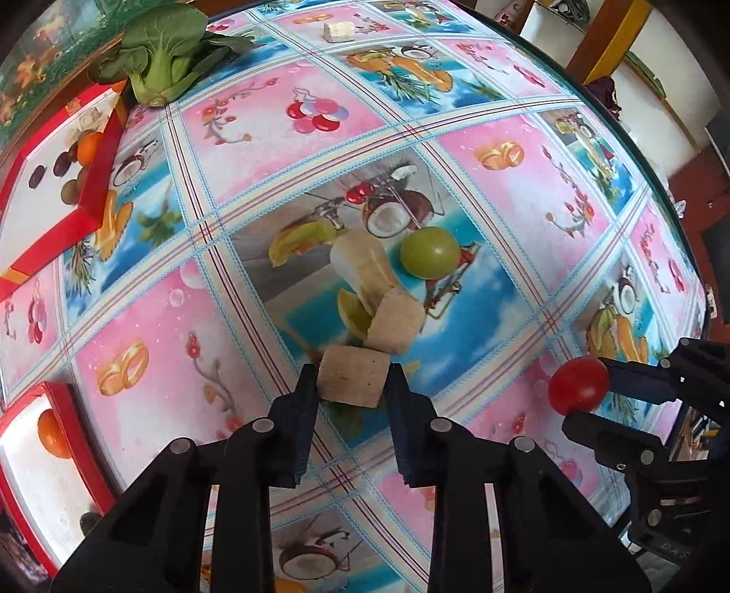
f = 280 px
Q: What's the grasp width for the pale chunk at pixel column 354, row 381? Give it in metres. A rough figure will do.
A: 0.03m
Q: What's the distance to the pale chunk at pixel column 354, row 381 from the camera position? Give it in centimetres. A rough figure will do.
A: 10cm
